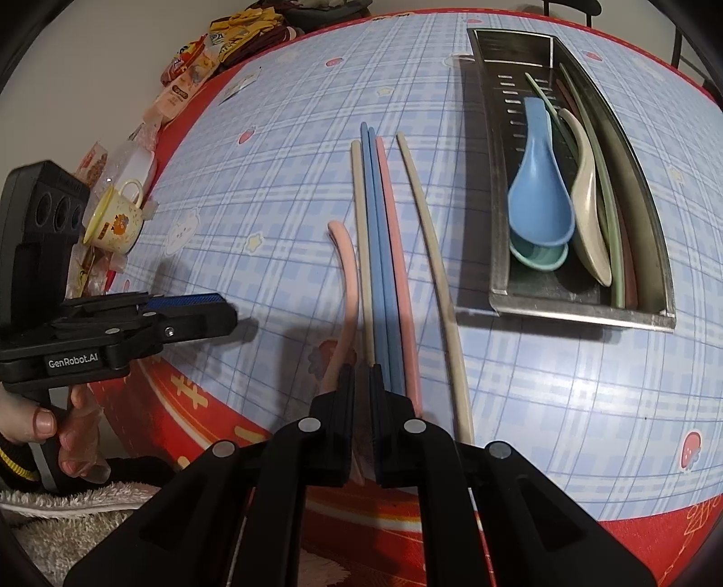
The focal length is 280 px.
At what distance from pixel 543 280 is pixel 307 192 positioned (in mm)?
175

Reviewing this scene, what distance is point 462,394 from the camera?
0.122 metres

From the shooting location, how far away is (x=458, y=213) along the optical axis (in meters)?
0.153

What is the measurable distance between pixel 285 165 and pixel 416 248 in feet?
0.495

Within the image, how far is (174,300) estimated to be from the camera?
0.146 metres

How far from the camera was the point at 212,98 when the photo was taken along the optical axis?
41.2 cm

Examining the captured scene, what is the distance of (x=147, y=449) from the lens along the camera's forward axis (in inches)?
8.01

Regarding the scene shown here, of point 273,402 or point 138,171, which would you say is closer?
point 273,402

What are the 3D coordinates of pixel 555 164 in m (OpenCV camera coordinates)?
(0.109, -0.076, 0.113)

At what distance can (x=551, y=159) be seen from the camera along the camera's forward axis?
0.115 metres

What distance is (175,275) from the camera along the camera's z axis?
0.245 meters

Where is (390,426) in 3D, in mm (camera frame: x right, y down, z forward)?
(10, 41, 83)

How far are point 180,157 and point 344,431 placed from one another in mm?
497

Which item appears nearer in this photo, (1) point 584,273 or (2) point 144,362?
(1) point 584,273

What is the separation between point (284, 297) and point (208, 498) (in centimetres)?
14.4

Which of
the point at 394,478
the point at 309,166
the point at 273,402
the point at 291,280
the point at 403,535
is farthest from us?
the point at 309,166

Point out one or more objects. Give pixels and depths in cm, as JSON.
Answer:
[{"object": "metal tray", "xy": [495, 253], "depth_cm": 10.0}, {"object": "blue spoon", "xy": [541, 189], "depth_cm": 11.6}, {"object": "checked tablecloth", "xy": [271, 189], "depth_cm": 22.0}, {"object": "pink spoon", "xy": [351, 281], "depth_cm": 16.4}, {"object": "beige spoon", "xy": [586, 202], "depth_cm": 10.8}]

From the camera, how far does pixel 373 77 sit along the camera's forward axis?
0.228 metres
